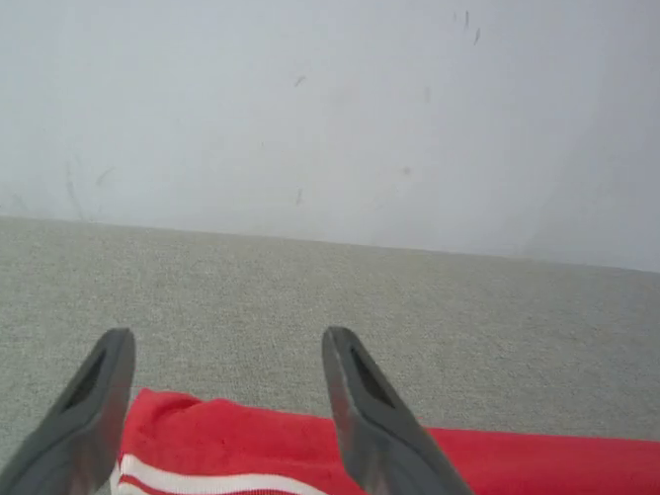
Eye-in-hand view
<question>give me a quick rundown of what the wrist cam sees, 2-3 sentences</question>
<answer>A red cloth item with white stripes lies along the bottom of the view on a speckled grey surface. Behind it is a plain whitish wall or panel with a few scuff marks. Two dark gripper fingers reach in from the bottom edge.</answer>
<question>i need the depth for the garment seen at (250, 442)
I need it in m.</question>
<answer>That's 0.209 m.</answer>
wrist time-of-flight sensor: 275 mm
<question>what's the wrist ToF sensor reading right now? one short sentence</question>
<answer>The wrist time-of-flight sensor reads 275 mm.</answer>
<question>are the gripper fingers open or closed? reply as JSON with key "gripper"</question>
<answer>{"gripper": "open"}</answer>
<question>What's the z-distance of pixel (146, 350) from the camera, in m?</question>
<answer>0.260 m, roughly.</answer>
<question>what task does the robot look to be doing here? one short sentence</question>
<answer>It looks to be handling a piece of red fabric, maybe to pick it up or fold it.</answer>
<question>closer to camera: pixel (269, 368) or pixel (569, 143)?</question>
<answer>It looks like pixel (269, 368) is nearer.</answer>
